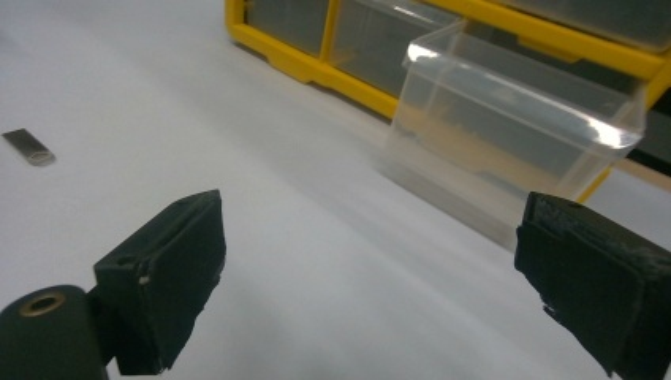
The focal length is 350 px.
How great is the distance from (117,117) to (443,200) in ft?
0.824

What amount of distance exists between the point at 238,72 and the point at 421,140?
22.1cm

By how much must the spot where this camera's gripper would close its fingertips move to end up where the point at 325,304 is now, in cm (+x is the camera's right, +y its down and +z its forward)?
(-1.4, 5.2, 6.2)

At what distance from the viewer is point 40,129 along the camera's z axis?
23.2 centimetres

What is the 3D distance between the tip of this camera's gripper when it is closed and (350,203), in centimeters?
12.3

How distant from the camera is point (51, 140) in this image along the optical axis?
226 mm

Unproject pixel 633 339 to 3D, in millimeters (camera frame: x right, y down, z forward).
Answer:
(54, 27, 61)

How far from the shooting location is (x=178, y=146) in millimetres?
245

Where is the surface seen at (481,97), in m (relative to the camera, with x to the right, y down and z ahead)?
(0.076, -0.047, 0.176)

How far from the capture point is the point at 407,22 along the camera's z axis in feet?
0.914

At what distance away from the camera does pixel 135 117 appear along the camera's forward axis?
0.261m

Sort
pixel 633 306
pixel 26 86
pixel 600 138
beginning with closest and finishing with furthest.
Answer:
pixel 633 306 < pixel 600 138 < pixel 26 86

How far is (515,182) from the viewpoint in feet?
0.651

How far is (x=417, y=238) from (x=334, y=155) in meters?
0.094

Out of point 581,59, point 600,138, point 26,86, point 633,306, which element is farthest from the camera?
point 26,86

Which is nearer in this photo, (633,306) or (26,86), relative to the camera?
(633,306)

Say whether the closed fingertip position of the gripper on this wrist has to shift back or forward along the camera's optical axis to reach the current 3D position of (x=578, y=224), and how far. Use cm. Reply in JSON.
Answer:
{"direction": "back", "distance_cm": 3.9}

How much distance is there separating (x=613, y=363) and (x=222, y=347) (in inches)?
5.38

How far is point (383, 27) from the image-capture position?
29.3cm

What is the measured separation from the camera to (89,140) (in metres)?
0.233

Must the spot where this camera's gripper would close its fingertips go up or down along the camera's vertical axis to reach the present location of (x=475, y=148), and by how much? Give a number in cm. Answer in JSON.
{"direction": "up", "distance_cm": 3.1}

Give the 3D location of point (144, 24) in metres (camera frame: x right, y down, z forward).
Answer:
(-0.223, -0.194, 0.401)

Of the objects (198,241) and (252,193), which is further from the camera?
(252,193)

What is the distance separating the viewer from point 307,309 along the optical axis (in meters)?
0.170

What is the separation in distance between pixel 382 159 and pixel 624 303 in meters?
0.226

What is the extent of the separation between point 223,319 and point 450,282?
12.5 cm

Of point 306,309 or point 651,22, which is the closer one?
point 306,309
